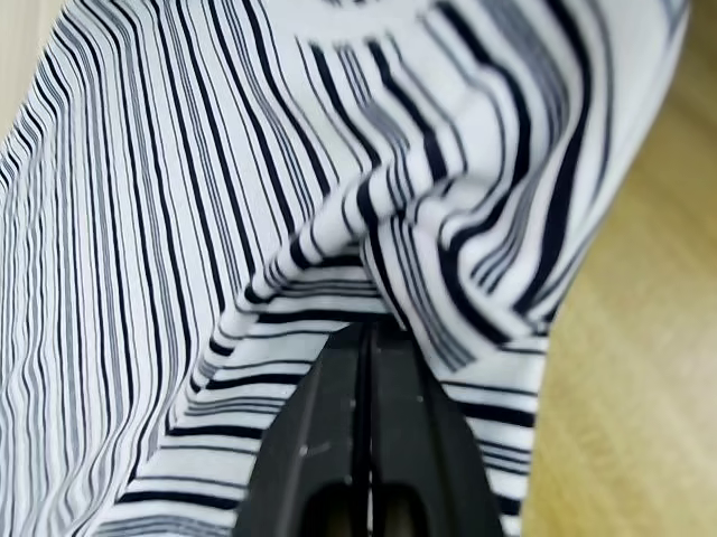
<question>Measure how far the spot at (512, 359) and the spot at (161, 401) are from each other. I need it in millimetres. Tell me briefly.</question>
<answer>A string stretched from the spot at (512, 359) to the spot at (161, 401) would measure 114 mm.</answer>
<question>How far does the camera sit from the spot at (161, 401)? I need it in millimetres. Tell me briefly.</question>
<answer>The spot at (161, 401) has a depth from the camera of 118 mm.</answer>
<question>How far is the spot at (70, 436) located from the spot at (421, 371)? I need it in millimetres. Tell me briefly.</question>
<answer>Between the spot at (70, 436) and the spot at (421, 371), the distance is 181 mm.</answer>
